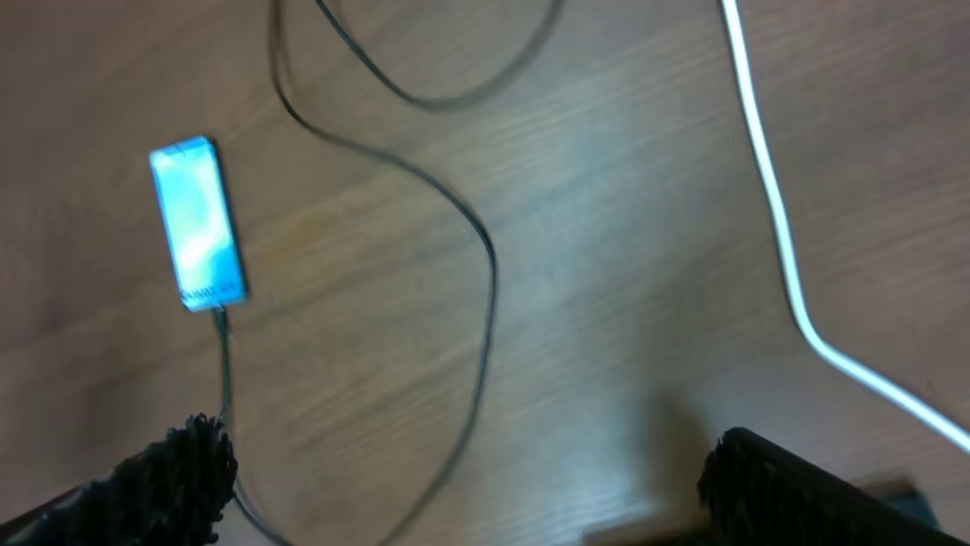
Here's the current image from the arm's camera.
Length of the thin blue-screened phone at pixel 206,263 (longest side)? 16.0 cm.
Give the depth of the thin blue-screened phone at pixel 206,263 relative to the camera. 47.2 cm.
